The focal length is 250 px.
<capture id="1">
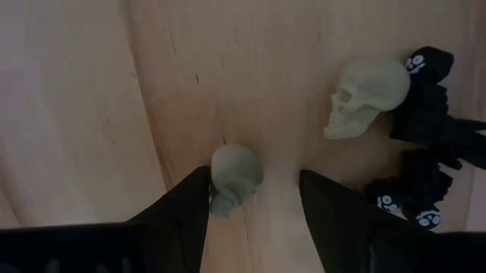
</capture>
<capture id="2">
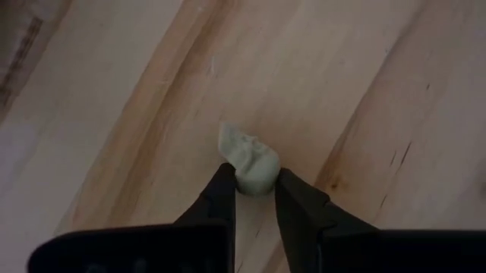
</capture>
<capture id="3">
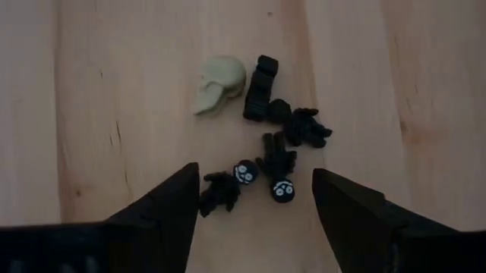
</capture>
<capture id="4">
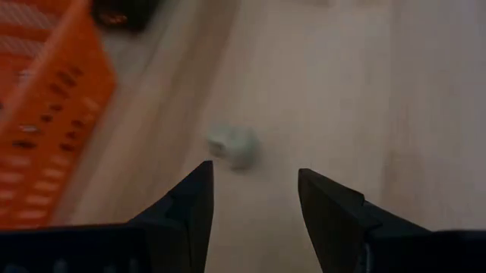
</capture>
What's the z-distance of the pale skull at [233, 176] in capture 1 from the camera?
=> ~3.7 in
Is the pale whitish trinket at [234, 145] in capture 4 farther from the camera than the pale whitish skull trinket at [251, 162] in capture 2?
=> yes
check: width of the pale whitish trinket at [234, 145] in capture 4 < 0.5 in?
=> no
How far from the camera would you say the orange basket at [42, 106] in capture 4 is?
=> ~4.2 in
